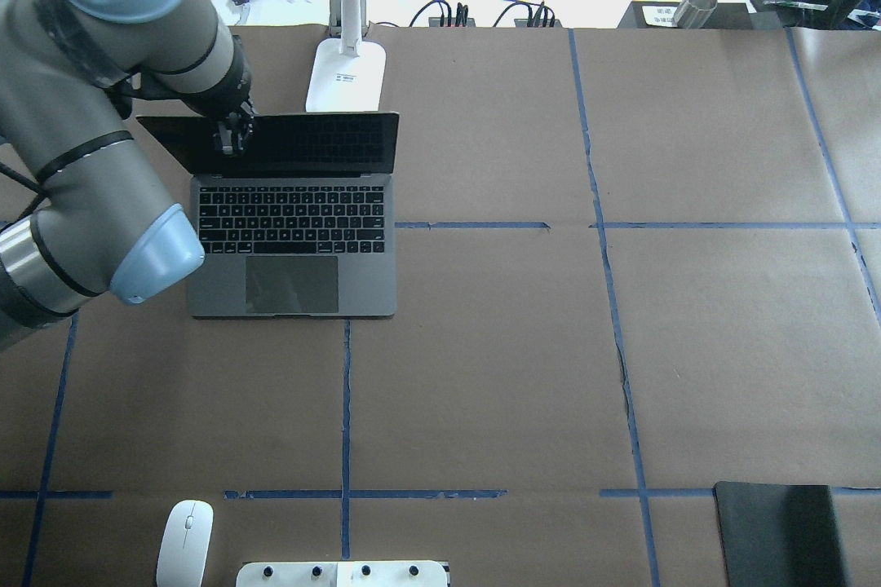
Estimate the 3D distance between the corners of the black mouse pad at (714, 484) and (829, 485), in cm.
14.7
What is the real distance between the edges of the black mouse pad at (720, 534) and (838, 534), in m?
0.144
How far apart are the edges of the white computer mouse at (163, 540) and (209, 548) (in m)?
0.058
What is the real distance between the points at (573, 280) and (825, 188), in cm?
46.5
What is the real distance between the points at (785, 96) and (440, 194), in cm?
63.8
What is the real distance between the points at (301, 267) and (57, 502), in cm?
45.3
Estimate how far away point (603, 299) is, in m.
0.857
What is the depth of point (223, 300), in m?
0.839
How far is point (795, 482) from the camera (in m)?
0.766
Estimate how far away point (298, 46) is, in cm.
102.5
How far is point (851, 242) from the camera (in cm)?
89.5
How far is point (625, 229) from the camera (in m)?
0.898
